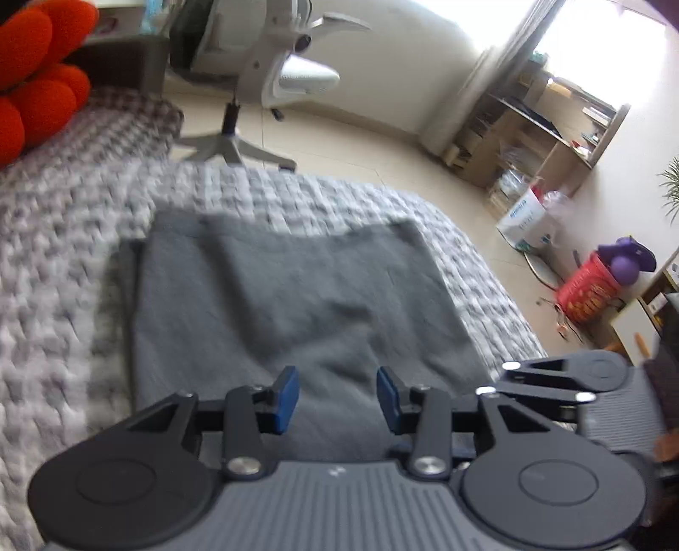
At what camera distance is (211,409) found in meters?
0.089

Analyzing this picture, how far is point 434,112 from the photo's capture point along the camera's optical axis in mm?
2070

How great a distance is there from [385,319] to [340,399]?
8.3 cm

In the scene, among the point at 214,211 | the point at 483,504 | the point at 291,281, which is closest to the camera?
the point at 483,504

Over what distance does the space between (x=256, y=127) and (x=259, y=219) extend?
150.7cm

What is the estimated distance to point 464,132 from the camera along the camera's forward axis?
2.073 m

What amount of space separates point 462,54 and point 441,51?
0.599 feet

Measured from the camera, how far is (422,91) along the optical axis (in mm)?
1929

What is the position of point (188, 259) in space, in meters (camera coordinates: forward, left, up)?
(0.216, 0.110, 0.029)

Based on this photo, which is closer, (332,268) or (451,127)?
(332,268)

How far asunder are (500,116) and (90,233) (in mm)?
2567

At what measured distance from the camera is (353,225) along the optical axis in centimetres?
36.2

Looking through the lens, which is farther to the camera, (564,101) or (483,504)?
(564,101)

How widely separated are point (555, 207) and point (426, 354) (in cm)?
175.5

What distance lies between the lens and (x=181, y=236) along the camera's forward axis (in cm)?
22.4

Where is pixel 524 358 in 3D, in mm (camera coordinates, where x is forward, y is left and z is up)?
(322, -220, -70)

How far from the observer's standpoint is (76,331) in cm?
16.2

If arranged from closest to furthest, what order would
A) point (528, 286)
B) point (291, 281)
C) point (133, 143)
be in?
point (291, 281) < point (133, 143) < point (528, 286)

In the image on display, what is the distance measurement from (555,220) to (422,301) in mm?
1744

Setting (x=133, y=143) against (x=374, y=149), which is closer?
(x=133, y=143)

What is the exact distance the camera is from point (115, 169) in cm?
27.4

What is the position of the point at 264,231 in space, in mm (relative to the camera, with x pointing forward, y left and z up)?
(276, 65, 60)

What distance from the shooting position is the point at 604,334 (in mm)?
1268
